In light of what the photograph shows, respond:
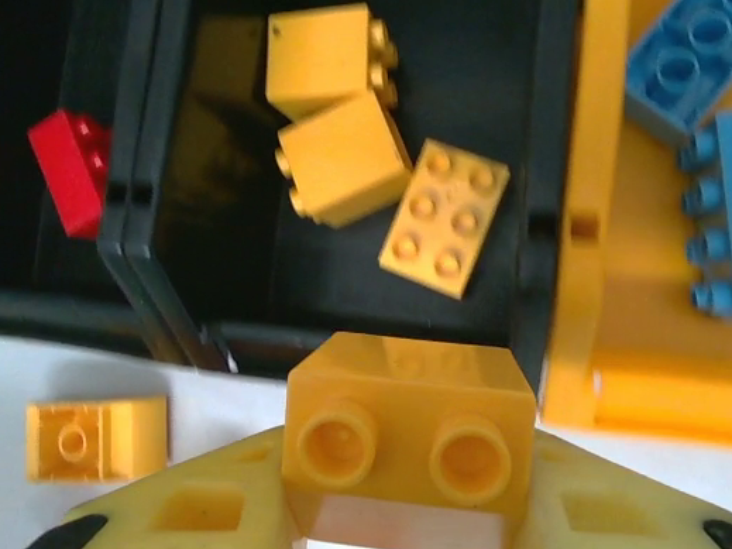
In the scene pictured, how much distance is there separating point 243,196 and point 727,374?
0.17 metres

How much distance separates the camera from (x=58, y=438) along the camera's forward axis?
23.7 centimetres

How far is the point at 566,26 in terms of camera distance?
133mm

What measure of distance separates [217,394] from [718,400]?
185 millimetres

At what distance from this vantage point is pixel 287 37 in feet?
0.66

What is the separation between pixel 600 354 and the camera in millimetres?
180

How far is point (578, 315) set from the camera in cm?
13.2

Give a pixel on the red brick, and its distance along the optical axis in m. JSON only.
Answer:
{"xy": [68, 172], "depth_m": 0.227}

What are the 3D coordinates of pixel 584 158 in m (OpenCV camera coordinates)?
(0.052, -0.028, 0.129)

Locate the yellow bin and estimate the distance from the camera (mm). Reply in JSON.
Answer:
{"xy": [590, 274], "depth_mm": 127}

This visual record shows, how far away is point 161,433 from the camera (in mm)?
240

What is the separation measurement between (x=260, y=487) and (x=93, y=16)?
272 mm

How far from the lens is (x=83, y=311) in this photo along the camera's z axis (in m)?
0.21

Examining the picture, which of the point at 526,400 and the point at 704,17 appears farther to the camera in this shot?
the point at 704,17

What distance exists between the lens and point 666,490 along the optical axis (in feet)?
0.23

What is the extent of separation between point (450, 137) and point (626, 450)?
0.13 meters

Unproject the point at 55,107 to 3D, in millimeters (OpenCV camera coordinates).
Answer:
(-146, -79, 266)

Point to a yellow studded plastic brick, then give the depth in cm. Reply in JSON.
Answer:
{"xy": [406, 394], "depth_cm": 7.0}

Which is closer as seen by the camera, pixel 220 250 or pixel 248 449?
pixel 248 449

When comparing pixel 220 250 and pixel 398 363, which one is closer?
pixel 398 363
